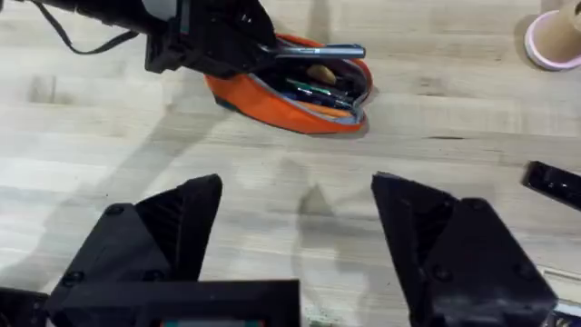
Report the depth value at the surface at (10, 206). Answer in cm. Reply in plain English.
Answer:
In camera coordinates, the surface at (10, 206) has a depth of 51.9 centimeters.
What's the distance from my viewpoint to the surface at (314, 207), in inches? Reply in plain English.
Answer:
The camera is separated from the surface at (314, 207) by 18.2 inches.
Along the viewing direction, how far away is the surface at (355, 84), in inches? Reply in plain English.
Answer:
The estimated depth of the surface at (355, 84) from the camera is 17.2 inches.
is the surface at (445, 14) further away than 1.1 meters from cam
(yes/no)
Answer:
No.
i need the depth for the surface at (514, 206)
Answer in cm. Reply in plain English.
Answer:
From where the picture was taken, the surface at (514, 206) is about 43.1 centimeters away.
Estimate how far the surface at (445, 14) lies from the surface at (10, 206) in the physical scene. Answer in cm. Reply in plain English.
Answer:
Between the surface at (10, 206) and the surface at (445, 14), the distance is 71.7 centimeters.
